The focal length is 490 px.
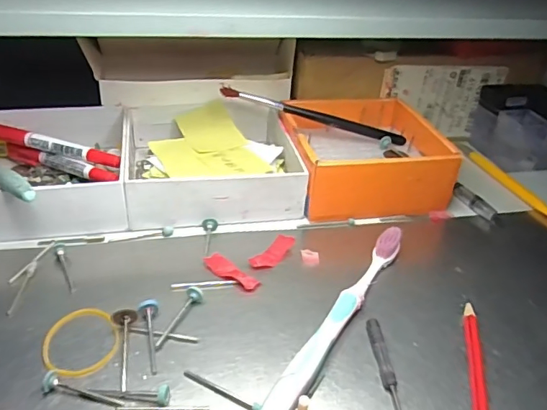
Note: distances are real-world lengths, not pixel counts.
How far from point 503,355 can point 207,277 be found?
17.8 centimetres

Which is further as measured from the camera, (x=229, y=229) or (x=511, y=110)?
(x=511, y=110)

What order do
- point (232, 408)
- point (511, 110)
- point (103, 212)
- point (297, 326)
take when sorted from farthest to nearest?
point (511, 110) → point (103, 212) → point (297, 326) → point (232, 408)

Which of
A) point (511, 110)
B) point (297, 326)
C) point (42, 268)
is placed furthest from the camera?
point (511, 110)

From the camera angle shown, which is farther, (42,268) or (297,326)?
(42,268)

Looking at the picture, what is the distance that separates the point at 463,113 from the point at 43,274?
1.344ft

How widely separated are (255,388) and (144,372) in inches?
2.24

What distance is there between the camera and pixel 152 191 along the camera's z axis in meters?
0.341

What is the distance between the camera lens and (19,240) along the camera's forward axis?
13.19 inches

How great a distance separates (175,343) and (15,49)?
0.416m

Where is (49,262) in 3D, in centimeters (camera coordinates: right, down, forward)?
(-14.4, 3.7, 31.6)

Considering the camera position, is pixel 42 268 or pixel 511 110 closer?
pixel 42 268

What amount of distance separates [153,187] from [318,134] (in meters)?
0.173

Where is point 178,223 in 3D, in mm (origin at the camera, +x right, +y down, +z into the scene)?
(-69, 13, 356)

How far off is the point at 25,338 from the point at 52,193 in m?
0.099

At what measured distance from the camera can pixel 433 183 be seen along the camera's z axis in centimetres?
37.9

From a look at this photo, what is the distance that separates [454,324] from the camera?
11.44 inches

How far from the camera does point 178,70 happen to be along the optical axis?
0.503 m

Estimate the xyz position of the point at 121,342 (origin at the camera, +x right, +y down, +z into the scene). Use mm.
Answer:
(-81, 74, 263)

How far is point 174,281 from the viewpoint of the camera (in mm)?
309

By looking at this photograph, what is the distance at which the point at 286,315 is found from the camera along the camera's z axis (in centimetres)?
29.0

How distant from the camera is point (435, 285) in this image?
321 mm

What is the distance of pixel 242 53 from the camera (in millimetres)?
510
